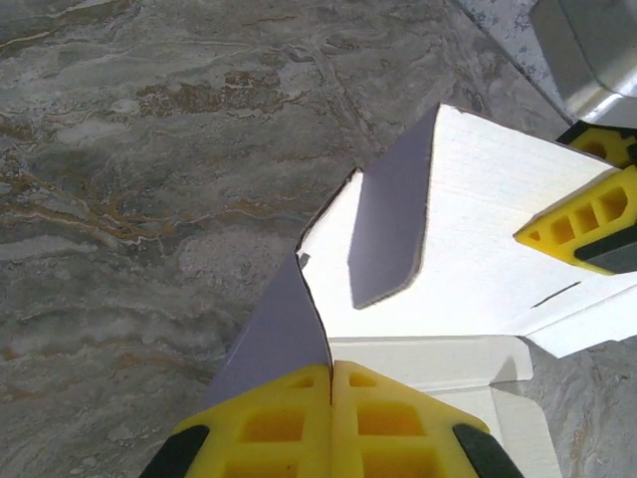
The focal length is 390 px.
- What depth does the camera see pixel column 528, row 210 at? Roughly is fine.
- 16 cm
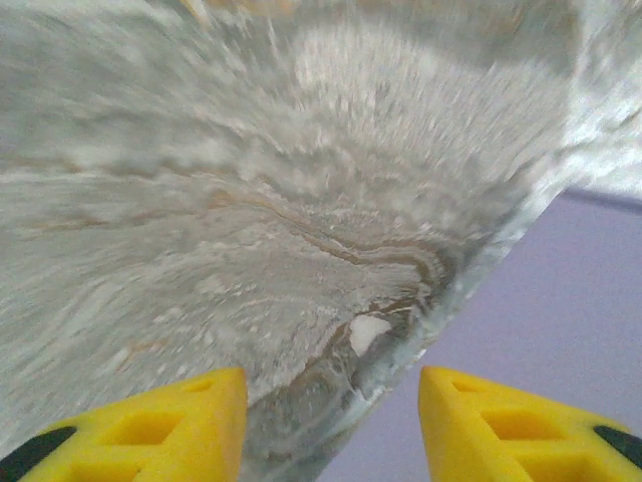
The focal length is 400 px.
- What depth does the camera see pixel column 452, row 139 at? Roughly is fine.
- 19 cm
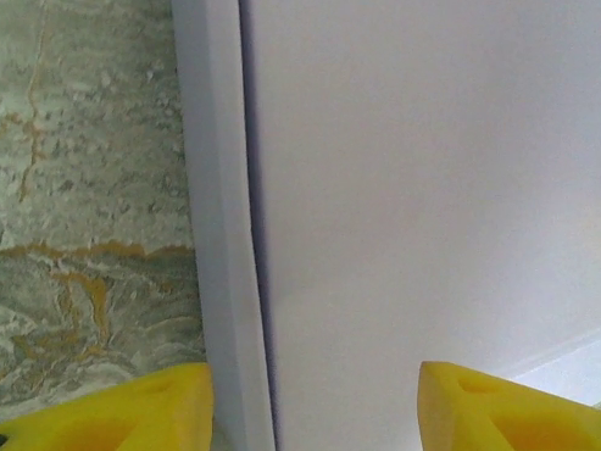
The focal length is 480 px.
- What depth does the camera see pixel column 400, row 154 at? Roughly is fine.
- 15 cm
